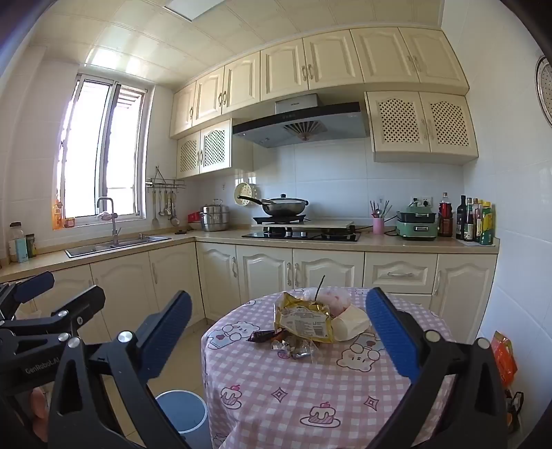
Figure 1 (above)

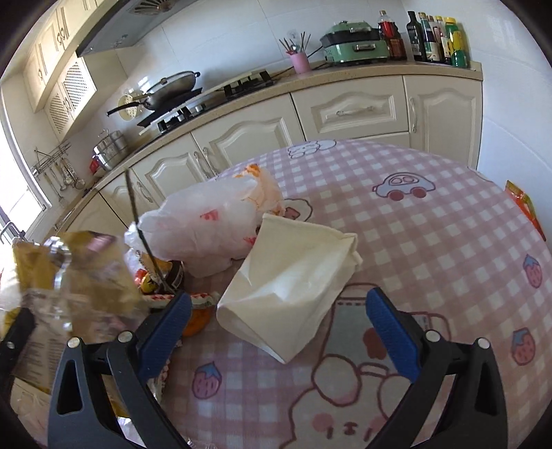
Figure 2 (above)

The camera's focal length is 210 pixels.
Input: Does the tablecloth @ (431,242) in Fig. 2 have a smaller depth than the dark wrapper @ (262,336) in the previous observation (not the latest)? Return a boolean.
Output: True
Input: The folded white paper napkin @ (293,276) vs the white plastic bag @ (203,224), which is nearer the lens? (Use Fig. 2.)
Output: The folded white paper napkin.
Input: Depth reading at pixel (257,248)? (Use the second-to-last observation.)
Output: 52.3 inches.
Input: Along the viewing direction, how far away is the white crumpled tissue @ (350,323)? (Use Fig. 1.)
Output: 15.8 inches.
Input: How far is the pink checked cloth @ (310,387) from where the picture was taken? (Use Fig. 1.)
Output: 10.9 inches.
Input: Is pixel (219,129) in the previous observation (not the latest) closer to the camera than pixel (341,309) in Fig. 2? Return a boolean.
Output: False
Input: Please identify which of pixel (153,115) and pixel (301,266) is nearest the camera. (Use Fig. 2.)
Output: Pixel (301,266).
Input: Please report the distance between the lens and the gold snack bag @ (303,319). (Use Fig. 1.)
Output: 15.9 inches.
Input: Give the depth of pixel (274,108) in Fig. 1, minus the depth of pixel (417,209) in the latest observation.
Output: 50.8 inches.
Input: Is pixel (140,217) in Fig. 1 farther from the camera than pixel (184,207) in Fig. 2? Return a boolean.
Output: True
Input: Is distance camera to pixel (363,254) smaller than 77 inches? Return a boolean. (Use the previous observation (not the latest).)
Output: True
